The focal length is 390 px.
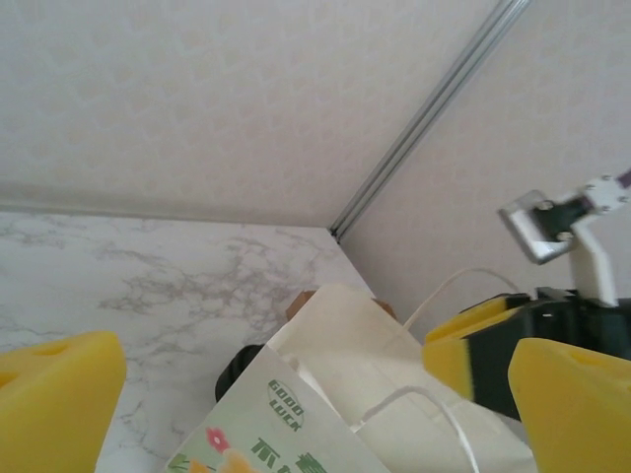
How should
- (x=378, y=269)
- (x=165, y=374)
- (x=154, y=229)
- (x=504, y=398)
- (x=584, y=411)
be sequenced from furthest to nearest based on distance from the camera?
(x=378, y=269) → (x=154, y=229) → (x=165, y=374) → (x=504, y=398) → (x=584, y=411)

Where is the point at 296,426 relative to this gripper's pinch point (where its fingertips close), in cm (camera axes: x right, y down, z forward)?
(-1.2, 9.3, 15.0)

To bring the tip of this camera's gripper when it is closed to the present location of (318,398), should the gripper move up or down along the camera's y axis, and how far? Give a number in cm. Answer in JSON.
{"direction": "down", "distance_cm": 6.9}

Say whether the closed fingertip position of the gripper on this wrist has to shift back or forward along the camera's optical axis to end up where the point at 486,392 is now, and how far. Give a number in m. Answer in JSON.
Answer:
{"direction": "forward", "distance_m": 0.114}

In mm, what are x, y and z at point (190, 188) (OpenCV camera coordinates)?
(-218, -82, 681)

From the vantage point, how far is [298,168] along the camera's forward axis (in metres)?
0.786

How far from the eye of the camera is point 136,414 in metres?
0.418

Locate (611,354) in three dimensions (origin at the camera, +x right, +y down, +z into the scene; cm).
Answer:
(14.7, 5.9, 18.8)

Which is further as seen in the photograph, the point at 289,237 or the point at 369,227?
the point at 369,227

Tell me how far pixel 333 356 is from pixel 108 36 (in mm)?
435

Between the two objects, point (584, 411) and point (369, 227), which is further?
point (369, 227)

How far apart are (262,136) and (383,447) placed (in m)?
0.510

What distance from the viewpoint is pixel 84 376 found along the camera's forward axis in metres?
0.080

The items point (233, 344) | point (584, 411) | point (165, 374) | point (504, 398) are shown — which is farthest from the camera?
point (233, 344)

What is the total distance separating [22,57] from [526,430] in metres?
0.551

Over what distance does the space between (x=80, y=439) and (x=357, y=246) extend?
929mm

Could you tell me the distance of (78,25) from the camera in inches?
16.58

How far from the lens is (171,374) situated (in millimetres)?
472

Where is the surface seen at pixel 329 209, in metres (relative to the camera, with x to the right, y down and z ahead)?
(0.039, -0.063, 0.957)

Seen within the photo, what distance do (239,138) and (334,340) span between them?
429 mm

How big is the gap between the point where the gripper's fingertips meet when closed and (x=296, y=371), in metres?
0.152

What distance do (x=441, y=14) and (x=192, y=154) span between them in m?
0.492

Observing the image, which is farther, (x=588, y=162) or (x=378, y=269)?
(x=378, y=269)

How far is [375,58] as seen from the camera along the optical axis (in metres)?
0.667

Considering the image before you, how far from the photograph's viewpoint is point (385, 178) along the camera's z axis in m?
0.921

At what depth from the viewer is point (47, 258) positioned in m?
0.495

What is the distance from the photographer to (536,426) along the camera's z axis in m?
0.085
